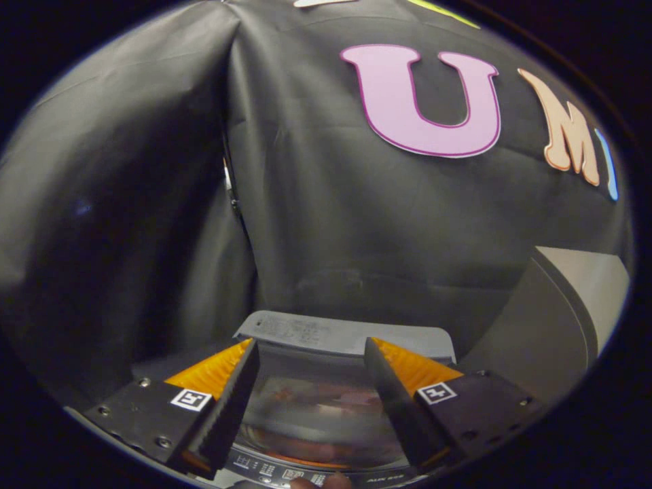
**Report the depth value at point (x=254, y=323).
1. 21.4 cm
2. 13.0 cm
3. 35.4 cm**
3

**Report the depth value at point (x=253, y=155).
1. 66.0 cm
2. 37.3 cm**
2

**Report the depth value at point (x=348, y=272).
1. 48.7 cm
2. 25.4 cm**
1

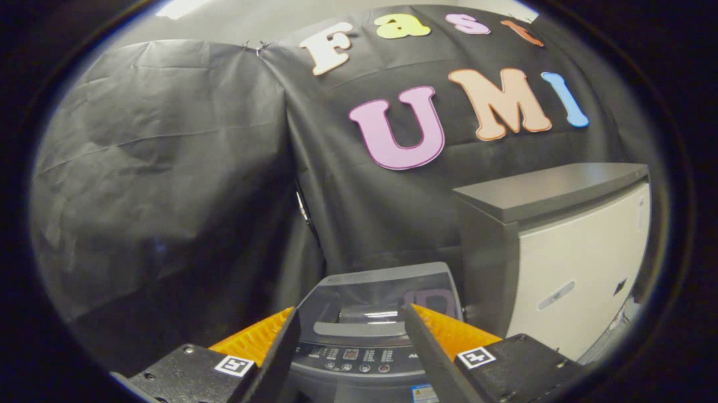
**Report the depth value at the washing machine near (x=363, y=344).
1. 29.9 cm
2. 58.3 cm
3. 113.8 cm**
1

**Report the depth value at point (x=423, y=104).
1. 99.0 cm
2. 52.5 cm**
2

**Report the depth value at point (x=405, y=376).
1. 65.2 cm
2. 30.8 cm
3. 21.1 cm
4. 44.8 cm**
3

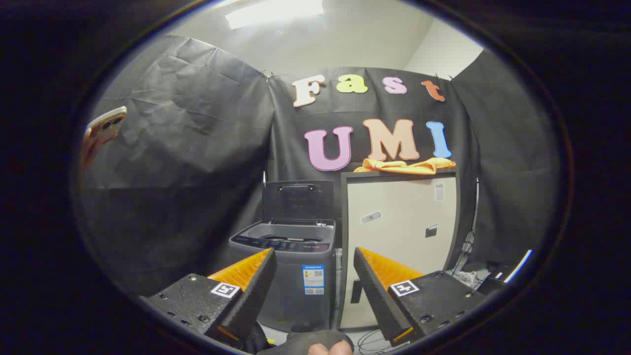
**Report the depth value at the washing machine near (x=291, y=266).
1. 9.6 cm
2. 25.7 cm
3. 42.0 cm
4. 15.7 cm**
3

**Report the depth value at the orange garment near (x=403, y=167).
1. 82.1 cm
2. 37.6 cm
3. 391.3 cm
4. 179.3 cm**
2

**Report the depth value at the cabinet near (x=399, y=221).
1. 18.6 cm
2. 38.7 cm**
2

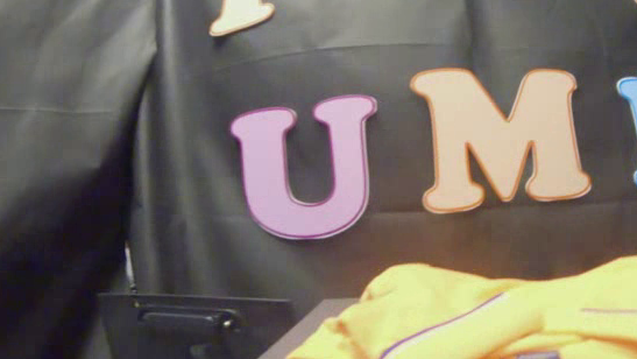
**Report the depth value at the washing machine lid near (x=196, y=339).
1. 49.4 cm
2. 89.1 cm**
1

**Report the depth value at point (x=545, y=264).
1. 60.9 cm
2. 31.3 cm
3. 118.7 cm
4. 16.1 cm**
1

**Report the depth value at point (x=560, y=274).
1. 59.9 cm
2. 29.4 cm
3. 14.4 cm**
1

